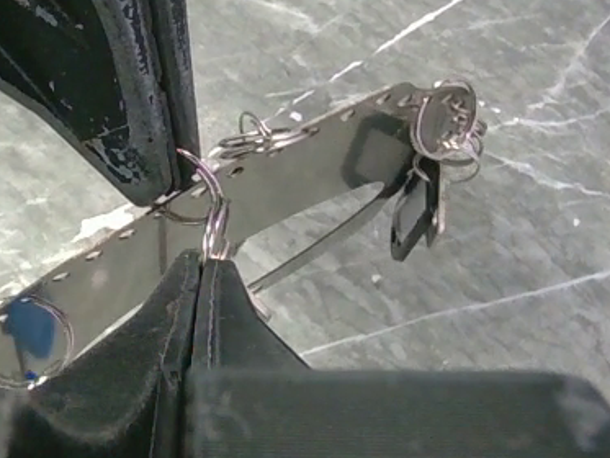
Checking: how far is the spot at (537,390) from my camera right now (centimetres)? 3.5
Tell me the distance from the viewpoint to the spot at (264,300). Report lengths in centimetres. 38.4
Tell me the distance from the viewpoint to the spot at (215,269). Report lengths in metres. 0.133
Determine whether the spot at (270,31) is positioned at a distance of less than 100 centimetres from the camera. yes
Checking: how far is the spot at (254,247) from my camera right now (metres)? 0.395
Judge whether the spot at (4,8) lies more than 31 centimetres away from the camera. no
